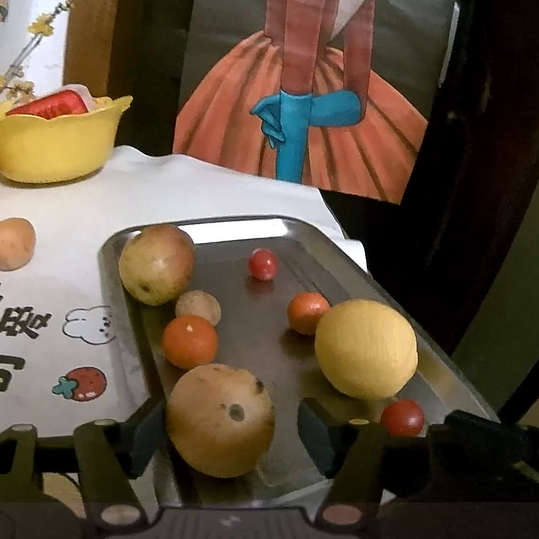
Moving sideways at a steady speed, the yellow bowl at (58,149) would exit the picture quickest by heading which way, right or left?
Answer: Left
Suppose someone mistakenly exchanged the positions of the reddish-green fruit at (155,264) and the cherry tomato at (262,264). Would the cherry tomato at (262,264) end up on the right or left of the reddish-green fruit at (155,264) from this camera's view?
Answer: Left
If the photo is flipped horizontally, on which side of the brown round fruit at (220,419) would the tan fruit at (8,243) appear: right or left?
Answer: Right
If the tan fruit at (8,243) and the brown round fruit at (220,419) swapped places, would the tan fruit at (8,243) end up farther right in the picture?
Answer: Yes
In the camera image, which way does the gripper travel when it goes straight from the cherry tomato at (262,264) over to the reddish-green fruit at (155,264): left or right?
Answer: Left
